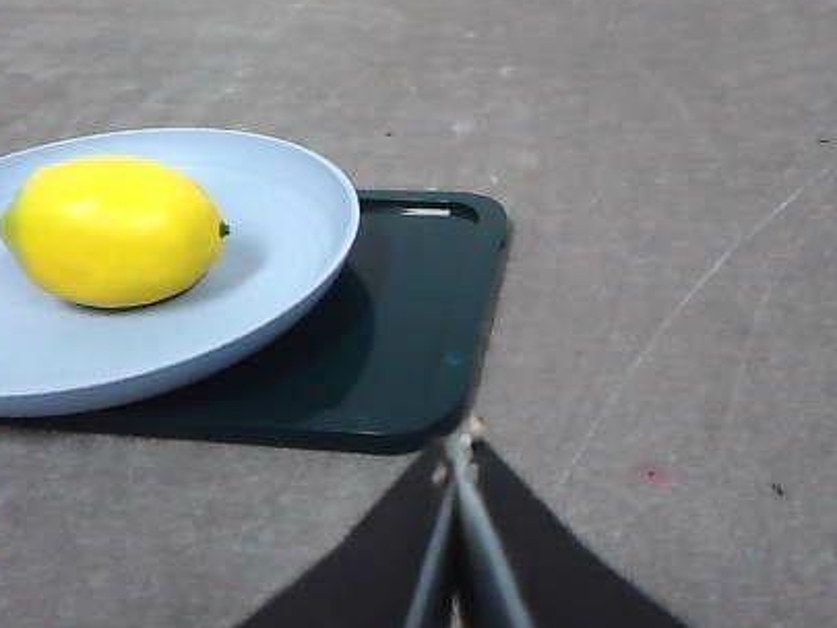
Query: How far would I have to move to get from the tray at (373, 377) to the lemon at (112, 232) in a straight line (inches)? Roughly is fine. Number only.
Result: 4
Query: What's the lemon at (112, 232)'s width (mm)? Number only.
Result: 56
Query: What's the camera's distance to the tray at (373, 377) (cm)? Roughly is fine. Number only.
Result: 33
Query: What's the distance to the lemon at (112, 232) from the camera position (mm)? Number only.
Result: 331
